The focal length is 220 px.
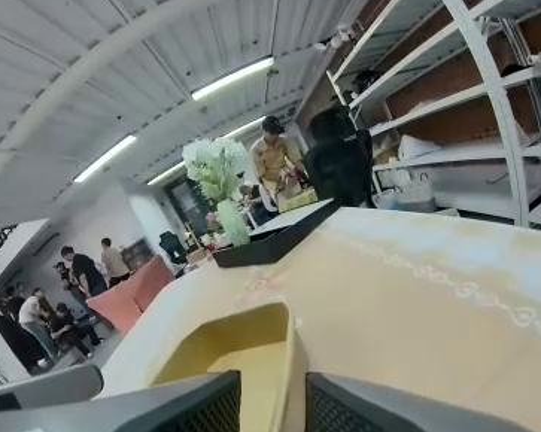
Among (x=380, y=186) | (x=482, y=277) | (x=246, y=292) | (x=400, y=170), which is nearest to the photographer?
(x=482, y=277)

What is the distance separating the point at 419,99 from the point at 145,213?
5.359m

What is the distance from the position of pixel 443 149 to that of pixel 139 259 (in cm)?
580.0

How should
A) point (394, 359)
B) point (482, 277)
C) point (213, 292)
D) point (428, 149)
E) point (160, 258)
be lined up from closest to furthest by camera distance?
point (394, 359)
point (482, 277)
point (213, 292)
point (160, 258)
point (428, 149)

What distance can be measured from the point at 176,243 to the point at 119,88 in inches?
131.11

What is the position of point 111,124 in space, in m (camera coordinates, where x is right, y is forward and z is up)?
(-2.364, 2.994, 1.470)

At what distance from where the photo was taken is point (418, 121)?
2430 mm

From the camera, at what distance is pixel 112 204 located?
14.955ft

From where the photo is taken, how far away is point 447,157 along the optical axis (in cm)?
161.4

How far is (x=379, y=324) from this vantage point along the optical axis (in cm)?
15.2

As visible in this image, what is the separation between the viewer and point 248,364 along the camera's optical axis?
16.5 centimetres

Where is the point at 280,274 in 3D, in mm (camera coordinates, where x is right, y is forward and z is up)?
(16, 343, -92)

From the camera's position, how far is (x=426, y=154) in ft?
6.628

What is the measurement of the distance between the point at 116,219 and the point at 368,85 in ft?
17.335

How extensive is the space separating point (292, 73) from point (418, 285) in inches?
203.44

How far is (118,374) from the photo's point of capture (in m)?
0.246

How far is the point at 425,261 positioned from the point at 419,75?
282.0 centimetres

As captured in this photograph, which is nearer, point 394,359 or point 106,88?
point 394,359

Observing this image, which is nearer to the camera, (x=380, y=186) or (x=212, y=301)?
(x=212, y=301)

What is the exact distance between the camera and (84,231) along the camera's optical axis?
444.2 cm

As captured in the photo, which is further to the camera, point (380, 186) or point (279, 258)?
point (380, 186)

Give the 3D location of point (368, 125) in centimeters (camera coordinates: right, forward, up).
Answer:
(142.8, 317.6, 137.4)

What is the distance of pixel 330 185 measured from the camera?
1093 mm
